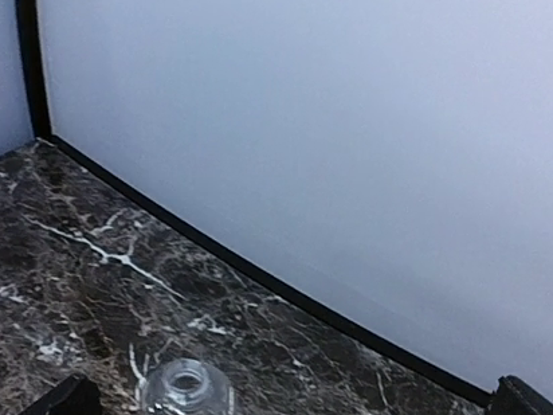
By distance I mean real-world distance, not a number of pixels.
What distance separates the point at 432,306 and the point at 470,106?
227 mm

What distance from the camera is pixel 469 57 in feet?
1.083

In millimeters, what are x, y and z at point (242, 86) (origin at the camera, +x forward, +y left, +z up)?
(481, 37, 129)

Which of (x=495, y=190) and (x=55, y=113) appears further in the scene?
(x=55, y=113)

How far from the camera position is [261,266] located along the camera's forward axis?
0.611 m

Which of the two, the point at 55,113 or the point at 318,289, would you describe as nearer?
the point at 318,289

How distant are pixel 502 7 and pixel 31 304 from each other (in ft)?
1.875

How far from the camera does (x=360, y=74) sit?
1.295ft

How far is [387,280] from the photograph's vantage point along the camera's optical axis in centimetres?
49.1

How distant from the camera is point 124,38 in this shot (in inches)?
22.00

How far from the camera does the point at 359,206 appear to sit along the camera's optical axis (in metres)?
0.466

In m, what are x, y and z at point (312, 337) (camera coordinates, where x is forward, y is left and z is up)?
(0.512, -0.040, -0.149)

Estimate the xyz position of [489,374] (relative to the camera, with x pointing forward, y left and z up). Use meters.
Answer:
(0.468, -0.242, -0.195)

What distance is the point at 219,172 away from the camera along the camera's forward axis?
1.860 ft

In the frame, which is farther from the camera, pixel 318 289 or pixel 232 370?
pixel 318 289

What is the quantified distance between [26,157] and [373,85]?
610mm

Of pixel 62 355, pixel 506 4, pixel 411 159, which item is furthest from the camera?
pixel 62 355

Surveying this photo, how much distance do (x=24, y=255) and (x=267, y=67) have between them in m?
0.398

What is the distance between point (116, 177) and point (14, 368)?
0.381m

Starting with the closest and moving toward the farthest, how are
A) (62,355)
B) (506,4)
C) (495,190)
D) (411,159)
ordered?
(506,4), (495,190), (411,159), (62,355)

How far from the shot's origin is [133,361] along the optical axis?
458mm

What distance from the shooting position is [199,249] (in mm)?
602

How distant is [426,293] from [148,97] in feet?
1.386
